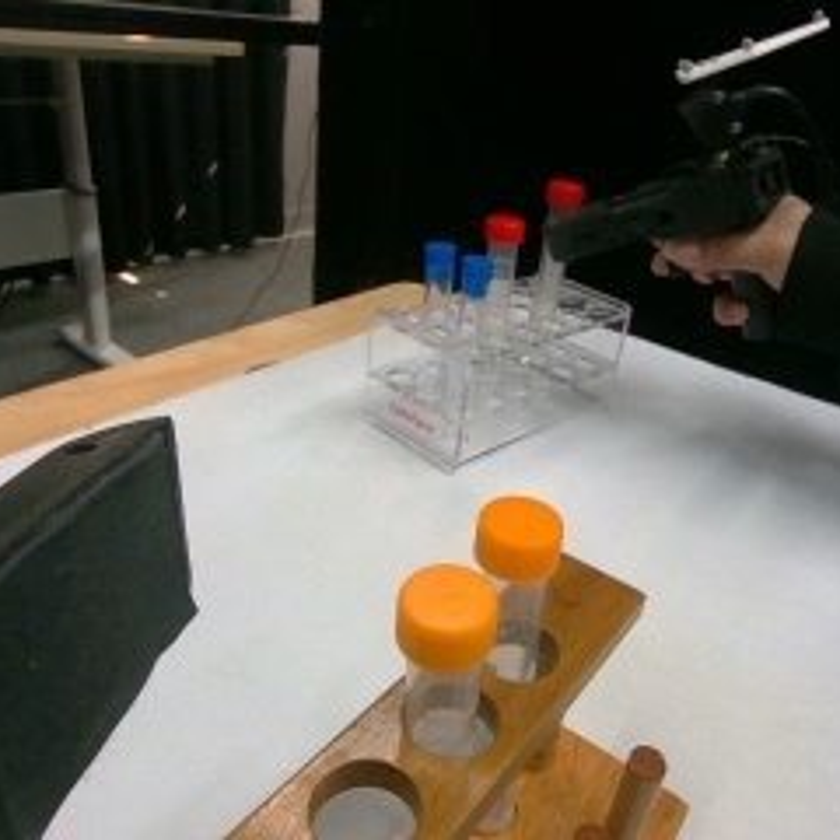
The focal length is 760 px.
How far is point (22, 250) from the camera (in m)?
1.629
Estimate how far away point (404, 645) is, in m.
0.155
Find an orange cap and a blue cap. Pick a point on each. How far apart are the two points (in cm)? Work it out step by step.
Orange cap: pixel (449, 600), depth ~ 15.5 cm
Blue cap: pixel (474, 264), depth ~ 39.4 cm
Offset in the image plane ~ 11.8 cm
Depth offset = 39.4 - 15.5 = 23.9 cm
Total distance = sqrt(offset in the image plane**2 + depth offset**2) = sqrt(11.8**2 + 23.9**2) = 26.7 cm
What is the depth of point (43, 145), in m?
1.936
